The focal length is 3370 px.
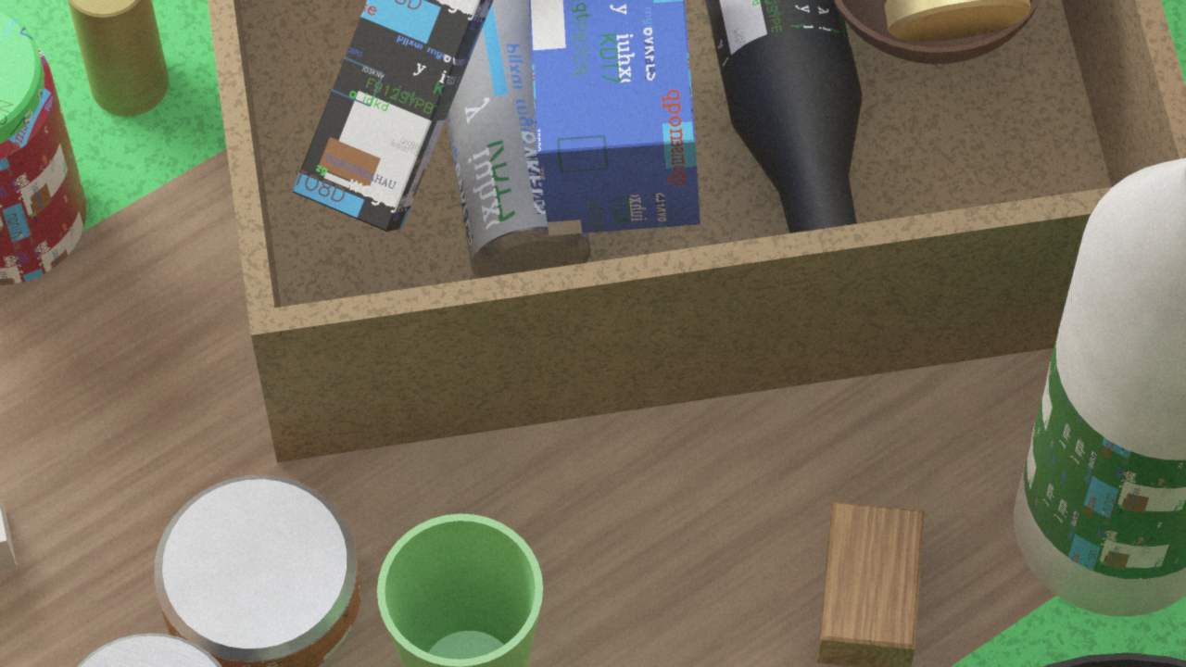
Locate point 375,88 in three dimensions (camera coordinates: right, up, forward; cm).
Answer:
(-9.1, 10.3, 141.5)

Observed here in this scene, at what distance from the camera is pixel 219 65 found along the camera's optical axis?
1.42 meters

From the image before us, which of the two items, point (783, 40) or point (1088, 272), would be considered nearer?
point (1088, 272)

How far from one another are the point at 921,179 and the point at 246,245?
32.8cm

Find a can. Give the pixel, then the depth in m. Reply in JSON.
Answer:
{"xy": [259, 573], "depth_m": 1.402}

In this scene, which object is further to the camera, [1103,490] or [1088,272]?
[1103,490]

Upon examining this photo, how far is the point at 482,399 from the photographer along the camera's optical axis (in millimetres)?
1443

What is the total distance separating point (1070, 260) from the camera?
4.648 ft

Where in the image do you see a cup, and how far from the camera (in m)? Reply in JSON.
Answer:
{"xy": [460, 594], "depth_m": 1.397}

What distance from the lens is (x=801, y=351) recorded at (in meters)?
1.45

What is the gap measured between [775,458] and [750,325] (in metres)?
0.07

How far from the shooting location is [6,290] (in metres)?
1.50

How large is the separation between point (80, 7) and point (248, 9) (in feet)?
0.38

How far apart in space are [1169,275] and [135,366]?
0.50 meters

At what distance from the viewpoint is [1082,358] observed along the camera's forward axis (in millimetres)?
1271

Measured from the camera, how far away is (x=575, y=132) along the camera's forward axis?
54.71 inches

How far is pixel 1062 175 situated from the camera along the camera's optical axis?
1526 millimetres

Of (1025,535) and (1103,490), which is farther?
(1025,535)

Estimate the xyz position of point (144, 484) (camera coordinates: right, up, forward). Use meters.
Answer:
(-0.195, -0.066, 1.460)
